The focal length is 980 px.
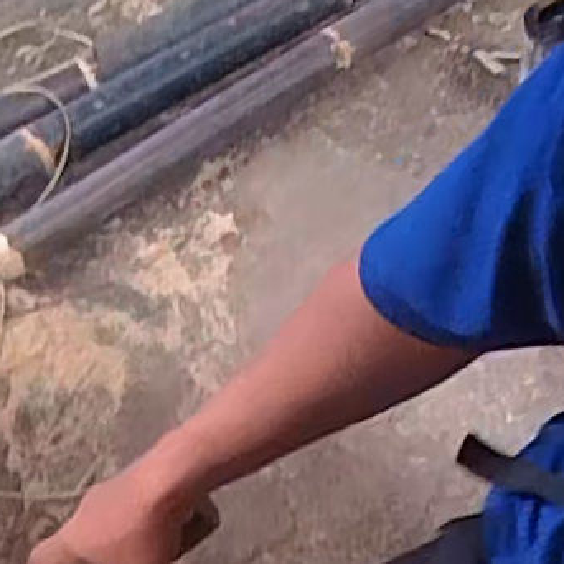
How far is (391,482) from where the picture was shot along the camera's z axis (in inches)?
36.79

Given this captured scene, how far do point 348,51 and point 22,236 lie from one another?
17.71 inches

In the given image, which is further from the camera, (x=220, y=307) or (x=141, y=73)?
(x=141, y=73)

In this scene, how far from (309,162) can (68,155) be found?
0.282m

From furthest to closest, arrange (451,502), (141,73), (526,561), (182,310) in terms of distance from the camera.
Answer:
(141,73)
(182,310)
(451,502)
(526,561)

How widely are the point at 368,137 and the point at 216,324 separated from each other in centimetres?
30.6

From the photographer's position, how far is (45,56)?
4.236 feet

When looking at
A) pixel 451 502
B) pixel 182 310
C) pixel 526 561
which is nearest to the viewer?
pixel 526 561

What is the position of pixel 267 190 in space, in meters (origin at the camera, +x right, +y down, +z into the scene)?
(-0.016, -0.108, 1.150)

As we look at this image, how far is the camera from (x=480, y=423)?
37.52 inches

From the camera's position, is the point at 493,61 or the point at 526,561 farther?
the point at 493,61

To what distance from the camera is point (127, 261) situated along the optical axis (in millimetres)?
1096

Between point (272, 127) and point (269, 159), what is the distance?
0.040 metres

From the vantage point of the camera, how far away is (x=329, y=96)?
3.929 ft

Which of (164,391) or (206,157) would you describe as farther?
(206,157)

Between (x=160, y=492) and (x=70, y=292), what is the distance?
20.42 inches

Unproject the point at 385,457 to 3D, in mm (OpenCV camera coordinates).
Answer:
(98, 166, 936)

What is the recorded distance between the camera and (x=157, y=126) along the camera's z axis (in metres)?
1.178

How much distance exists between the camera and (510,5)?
4.201 feet

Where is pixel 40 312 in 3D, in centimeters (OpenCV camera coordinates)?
(-25.9, 3.2, 106.7)

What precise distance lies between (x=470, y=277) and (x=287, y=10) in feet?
2.852

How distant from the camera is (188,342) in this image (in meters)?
1.041

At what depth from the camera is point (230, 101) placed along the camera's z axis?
1.173 metres
